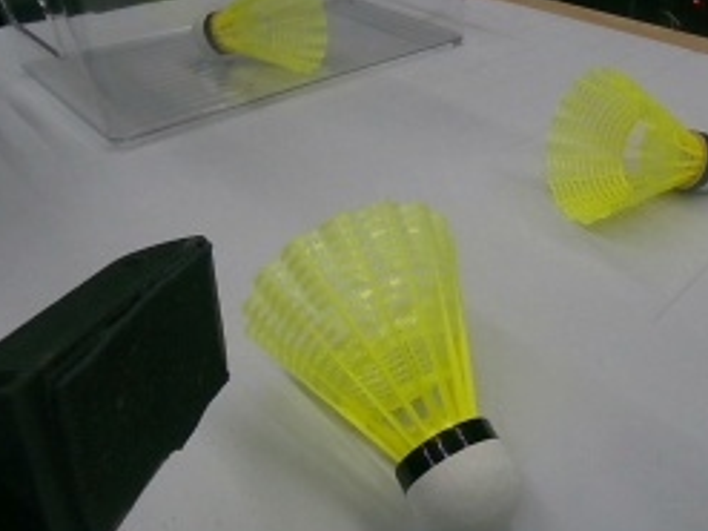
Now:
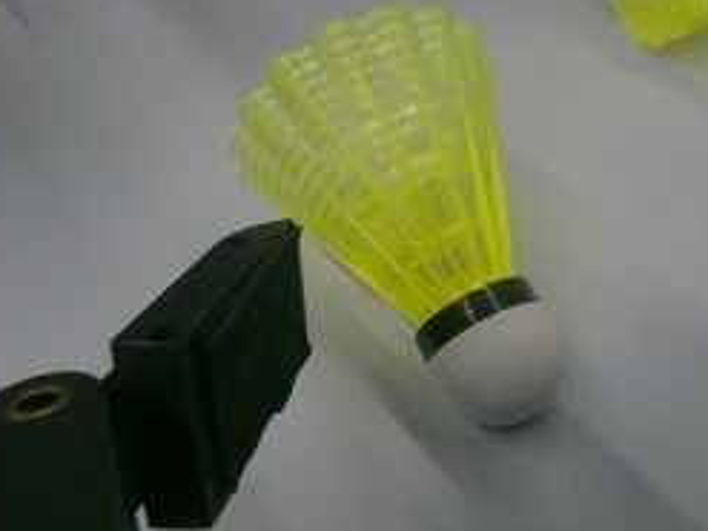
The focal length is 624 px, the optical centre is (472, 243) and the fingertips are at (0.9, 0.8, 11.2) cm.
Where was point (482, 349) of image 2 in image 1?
[454, 478]
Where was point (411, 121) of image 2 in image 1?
[397, 290]
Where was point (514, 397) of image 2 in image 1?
[481, 520]
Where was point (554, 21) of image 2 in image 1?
[502, 200]
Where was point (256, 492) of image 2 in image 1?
out of view
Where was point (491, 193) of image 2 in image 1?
[459, 349]
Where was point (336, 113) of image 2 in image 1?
[338, 283]
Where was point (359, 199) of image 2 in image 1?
[353, 352]
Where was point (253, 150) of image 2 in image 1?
[263, 310]
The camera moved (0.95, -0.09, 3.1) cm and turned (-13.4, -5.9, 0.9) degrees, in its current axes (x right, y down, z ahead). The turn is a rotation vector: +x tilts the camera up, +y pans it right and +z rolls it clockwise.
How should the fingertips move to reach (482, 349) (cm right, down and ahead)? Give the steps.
Same point in image 1: (454, 478)
Lens distortion: small
Without the rotation = (454, 478) rotated by (13.4, 5.9, -0.9) degrees = (520, 322)
Disparity in x = 520 - 482 = 38 px
Pixels from centre = 520 - 472 = 48 px
Depth = (focal length * move right - pixels from centre * move ahead) / disparity = (624 * 0.95 - 48 * 3.1) / 38 = (592.8 - 148.8) / 38 = 444 / 38 = 11.7 cm
Right of the camera = (x - centre x) * depth / focal length = (482 - 472) * 11.7 / 624 = 0.2 cm
Down from the camera = (y - centre y) * depth / focal length = (349 - 243) * 11.7 / 624 = 2.0 cm
From the fingertips = (right, down, depth) - fingertips = (0.2, 2.0, 11.7) - (0.9, 0.8, 11.2) = (-0.7, 1.2, 0.5) cm
Is that point where the fingertips would close? maybe
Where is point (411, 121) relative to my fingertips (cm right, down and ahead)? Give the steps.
Same point in image 1: (397, 290)
Lens distortion: small
Without the rotation = (397, 290) rotated by (13.4, 5.9, -0.9) degrees = (461, 144)
Disparity in x = 461 - 411 = 50 px
Pixels from centre = 461 - 472 = -11 px
Depth = (focal length * move right - pixels from centre * move ahead) / disparity = (624 * 0.95 - (-11) * 3.1) / 50 = (592.8 - (-34.1)) / 50 = 626.9 / 50 = 12.5 cm
Right of the camera = (x - centre x) * depth / focal length = (411 - 472) * 12.5 / 624 = -1.2 cm
Down from the camera = (y - centre y) * depth / focal length = (121 - 243) * 12.5 / 624 = -2.4 cm
From the fingertips = (right, down, depth) - fingertips = (-1.2, -2.4, 12.5) - (0.9, 0.8, 11.2) = (-2.1, -3.2, 1.3) cm
Is that point where the fingertips would close? no
